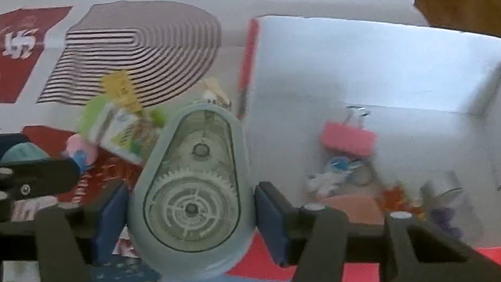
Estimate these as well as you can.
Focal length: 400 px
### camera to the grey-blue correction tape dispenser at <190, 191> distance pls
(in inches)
approx. 5.3 inches

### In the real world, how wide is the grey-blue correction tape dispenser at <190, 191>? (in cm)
approx. 4.1 centimeters

